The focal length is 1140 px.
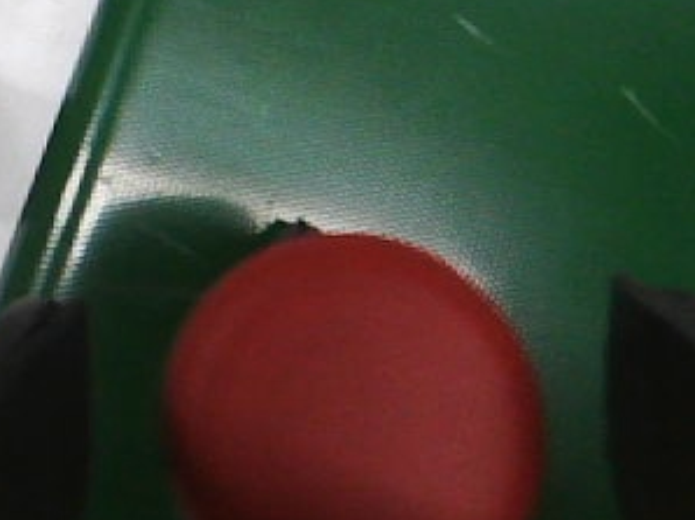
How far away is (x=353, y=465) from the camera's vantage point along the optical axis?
0.109 metres

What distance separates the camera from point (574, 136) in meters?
0.199

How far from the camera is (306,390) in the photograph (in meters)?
0.110

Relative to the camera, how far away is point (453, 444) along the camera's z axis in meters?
0.112

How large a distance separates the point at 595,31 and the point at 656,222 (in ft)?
0.115

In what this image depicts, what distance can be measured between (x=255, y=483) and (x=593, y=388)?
0.102 metres

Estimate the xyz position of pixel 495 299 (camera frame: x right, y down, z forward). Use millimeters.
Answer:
(25, 7, 197)

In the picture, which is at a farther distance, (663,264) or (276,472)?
(663,264)

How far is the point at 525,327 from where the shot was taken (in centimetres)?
19.8

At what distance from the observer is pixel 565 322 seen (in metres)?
0.199

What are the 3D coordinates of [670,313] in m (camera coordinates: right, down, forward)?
(0.032, 0.005, 0.114)

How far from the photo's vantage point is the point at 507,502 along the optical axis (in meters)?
0.115

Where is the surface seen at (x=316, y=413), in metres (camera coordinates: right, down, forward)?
(-0.003, 0.014, 0.110)

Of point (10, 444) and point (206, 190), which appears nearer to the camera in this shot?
point (10, 444)

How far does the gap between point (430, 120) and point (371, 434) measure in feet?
0.311

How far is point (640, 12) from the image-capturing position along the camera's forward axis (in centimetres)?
20.0

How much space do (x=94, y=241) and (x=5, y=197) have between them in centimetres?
7.3

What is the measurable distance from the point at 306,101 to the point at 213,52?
0.70 inches

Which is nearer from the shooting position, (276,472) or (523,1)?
(276,472)

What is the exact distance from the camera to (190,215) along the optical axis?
18.9 centimetres

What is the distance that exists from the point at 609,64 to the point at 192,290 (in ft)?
0.270
